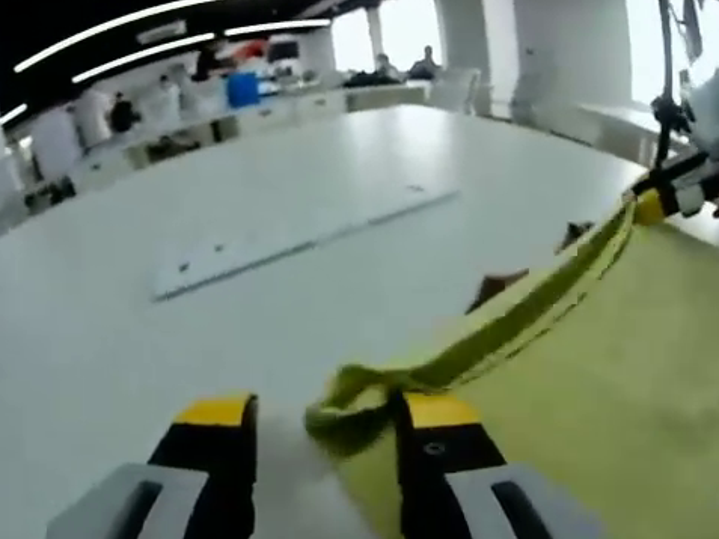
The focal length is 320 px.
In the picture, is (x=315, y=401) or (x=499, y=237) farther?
(x=499, y=237)

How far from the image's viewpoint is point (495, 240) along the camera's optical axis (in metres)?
0.22

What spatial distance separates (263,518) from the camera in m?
0.08

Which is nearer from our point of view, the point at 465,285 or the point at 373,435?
the point at 373,435

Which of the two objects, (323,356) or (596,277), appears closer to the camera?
(323,356)

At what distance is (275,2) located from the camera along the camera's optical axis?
4.30m

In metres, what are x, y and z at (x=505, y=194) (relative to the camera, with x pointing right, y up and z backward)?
(0.149, 0.073, -0.293)

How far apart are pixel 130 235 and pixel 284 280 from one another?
0.23 metres

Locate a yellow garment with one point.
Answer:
[644,389]

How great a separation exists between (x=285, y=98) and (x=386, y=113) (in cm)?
140.2

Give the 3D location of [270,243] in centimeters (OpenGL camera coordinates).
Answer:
(-6.9, 2.0, -24.1)

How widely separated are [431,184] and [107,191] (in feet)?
1.97

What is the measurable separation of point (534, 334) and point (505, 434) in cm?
5.7

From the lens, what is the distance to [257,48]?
507.4cm

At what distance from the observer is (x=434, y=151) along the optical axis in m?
0.43

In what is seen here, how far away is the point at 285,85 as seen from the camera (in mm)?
4463

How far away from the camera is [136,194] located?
0.42 metres

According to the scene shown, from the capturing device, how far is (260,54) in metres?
5.14
